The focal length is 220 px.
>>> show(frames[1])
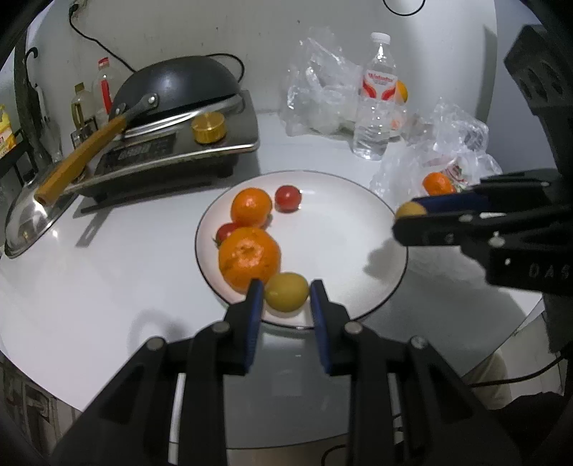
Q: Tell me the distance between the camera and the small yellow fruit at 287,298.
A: roughly 11.6 centimetres
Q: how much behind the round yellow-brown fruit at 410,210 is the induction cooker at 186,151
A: roughly 9.8 centimetres
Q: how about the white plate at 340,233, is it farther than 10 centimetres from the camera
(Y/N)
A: Y
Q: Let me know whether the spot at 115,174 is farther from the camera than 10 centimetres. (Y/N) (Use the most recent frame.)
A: Y
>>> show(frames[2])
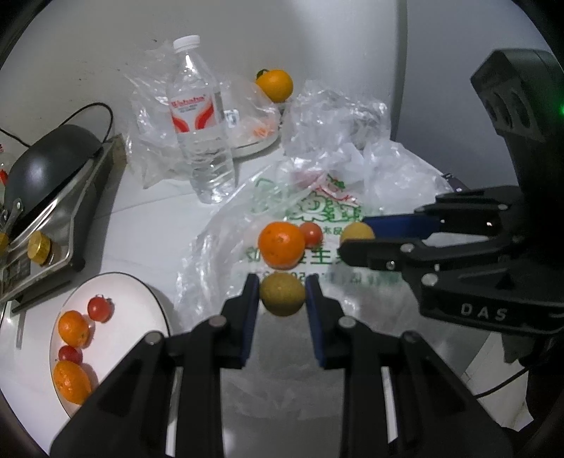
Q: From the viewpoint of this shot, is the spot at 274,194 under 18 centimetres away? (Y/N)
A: N
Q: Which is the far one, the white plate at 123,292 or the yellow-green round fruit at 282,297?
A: the white plate
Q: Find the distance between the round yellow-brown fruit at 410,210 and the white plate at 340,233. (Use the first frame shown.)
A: roughly 8.9 centimetres
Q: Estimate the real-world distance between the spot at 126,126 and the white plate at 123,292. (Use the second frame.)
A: roughly 49.4 centimetres
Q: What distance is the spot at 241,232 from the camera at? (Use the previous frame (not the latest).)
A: roughly 14.7 centimetres
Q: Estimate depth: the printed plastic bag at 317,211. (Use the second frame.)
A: roughly 27.0 centimetres
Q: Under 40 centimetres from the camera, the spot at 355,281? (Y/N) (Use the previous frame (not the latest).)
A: Y
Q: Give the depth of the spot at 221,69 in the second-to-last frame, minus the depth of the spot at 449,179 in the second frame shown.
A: 5.1 centimetres
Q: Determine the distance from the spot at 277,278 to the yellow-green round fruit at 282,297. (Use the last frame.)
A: roughly 1.1 centimetres
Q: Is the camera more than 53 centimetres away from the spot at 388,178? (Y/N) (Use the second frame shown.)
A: N
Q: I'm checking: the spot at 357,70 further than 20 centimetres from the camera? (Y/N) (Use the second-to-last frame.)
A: Y
